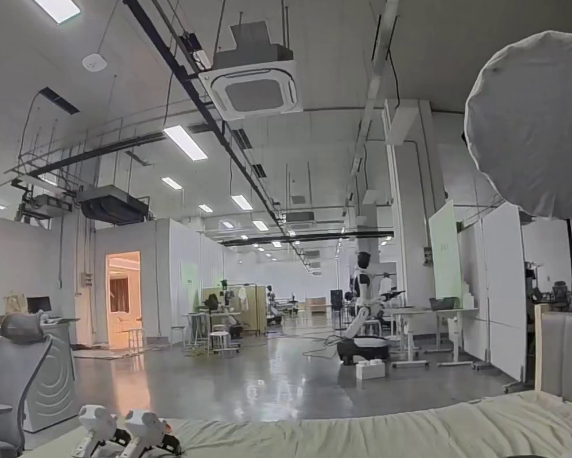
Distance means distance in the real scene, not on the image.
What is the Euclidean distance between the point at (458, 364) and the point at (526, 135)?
3.26 m
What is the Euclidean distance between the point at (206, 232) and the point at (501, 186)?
7.40 m
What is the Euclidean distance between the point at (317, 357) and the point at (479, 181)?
5.00 m
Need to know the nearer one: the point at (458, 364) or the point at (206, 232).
the point at (458, 364)
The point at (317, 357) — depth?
4.69 m
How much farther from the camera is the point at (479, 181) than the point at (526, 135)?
5.10 m
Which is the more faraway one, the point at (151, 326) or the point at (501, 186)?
the point at (151, 326)
